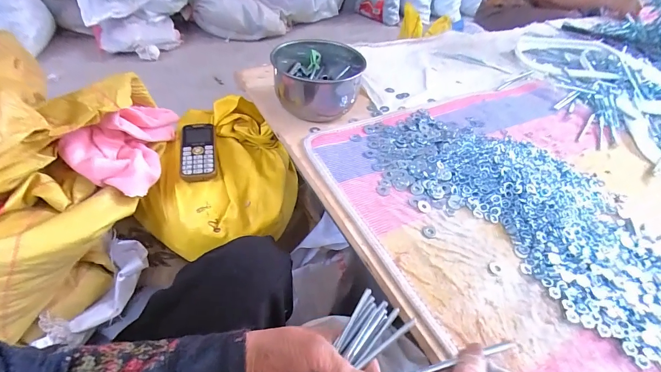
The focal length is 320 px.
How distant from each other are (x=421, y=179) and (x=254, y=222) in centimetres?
28.2

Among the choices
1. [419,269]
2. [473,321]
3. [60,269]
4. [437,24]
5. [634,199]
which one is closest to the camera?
[473,321]

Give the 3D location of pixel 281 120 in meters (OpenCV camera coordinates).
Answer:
(-0.087, -0.118, 0.582)

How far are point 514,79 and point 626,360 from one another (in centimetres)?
68.3

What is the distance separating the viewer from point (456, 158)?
0.526 meters

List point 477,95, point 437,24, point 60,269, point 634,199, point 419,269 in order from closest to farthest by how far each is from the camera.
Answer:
point 419,269
point 60,269
point 634,199
point 477,95
point 437,24

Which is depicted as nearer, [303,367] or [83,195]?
[303,367]

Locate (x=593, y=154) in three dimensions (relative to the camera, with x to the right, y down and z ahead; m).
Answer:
(0.501, -0.060, 0.617)

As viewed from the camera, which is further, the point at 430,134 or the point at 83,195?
the point at 430,134

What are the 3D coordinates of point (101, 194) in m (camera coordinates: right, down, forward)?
(-0.336, 0.012, 0.474)

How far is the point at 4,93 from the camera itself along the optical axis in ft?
1.255

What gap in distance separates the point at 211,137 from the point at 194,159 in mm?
55

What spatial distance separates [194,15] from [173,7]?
10.0cm

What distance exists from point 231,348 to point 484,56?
1026 mm

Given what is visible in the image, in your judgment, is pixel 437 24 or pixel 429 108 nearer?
pixel 429 108

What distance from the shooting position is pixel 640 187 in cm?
56.2

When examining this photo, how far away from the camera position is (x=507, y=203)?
0.472 meters

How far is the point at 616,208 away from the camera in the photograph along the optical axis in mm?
513

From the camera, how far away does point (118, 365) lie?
298 millimetres

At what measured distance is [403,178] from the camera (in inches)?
19.64

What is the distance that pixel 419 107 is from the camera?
2.188ft

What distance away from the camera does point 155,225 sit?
0.539 m

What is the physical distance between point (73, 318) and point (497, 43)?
4.160 feet
